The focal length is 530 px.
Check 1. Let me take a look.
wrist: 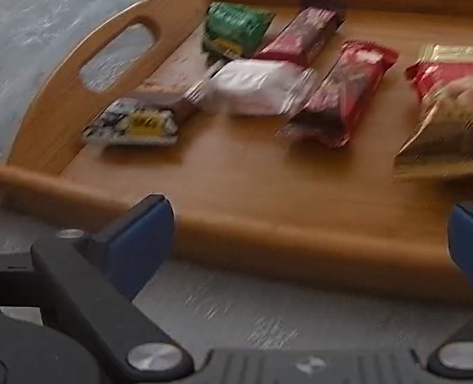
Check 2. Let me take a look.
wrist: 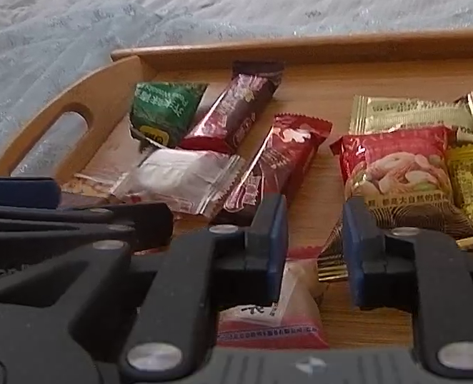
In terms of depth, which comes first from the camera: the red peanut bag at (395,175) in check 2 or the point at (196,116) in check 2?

The red peanut bag at (395,175) in check 2.

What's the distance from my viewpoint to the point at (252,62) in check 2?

35 centimeters.

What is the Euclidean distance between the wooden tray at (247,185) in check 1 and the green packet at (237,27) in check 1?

13 centimeters.

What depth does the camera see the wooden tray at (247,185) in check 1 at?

26 centimeters.

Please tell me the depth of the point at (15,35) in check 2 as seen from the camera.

57 centimeters.

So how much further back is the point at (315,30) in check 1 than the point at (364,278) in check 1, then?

13 centimeters.

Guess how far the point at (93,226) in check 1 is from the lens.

24 centimeters.

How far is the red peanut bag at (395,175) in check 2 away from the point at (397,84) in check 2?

13 centimeters.

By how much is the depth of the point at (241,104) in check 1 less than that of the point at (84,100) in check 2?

8 centimeters.

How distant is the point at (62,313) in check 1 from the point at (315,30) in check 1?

29 centimeters.

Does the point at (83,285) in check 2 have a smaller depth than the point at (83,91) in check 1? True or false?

True.

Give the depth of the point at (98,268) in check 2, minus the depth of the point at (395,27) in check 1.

-26 centimeters.

